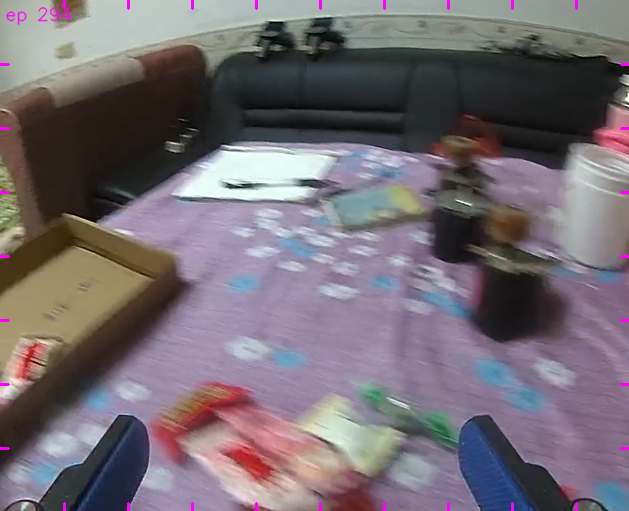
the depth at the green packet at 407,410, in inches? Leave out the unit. 9.5
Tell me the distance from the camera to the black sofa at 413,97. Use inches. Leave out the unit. 53.4
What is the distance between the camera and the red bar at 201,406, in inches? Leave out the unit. 9.9
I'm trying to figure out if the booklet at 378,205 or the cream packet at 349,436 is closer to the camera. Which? cream packet
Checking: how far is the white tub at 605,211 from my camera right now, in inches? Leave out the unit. 13.7
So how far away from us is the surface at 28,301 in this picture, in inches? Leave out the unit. 15.0
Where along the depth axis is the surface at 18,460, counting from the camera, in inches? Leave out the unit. 9.0
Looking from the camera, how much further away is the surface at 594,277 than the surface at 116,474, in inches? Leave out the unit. 11.1
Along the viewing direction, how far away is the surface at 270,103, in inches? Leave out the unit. 61.2
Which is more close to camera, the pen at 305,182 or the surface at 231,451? surface at 231,451
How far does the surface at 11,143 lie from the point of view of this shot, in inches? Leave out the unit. 43.4
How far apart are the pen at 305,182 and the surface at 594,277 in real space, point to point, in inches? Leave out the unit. 14.9
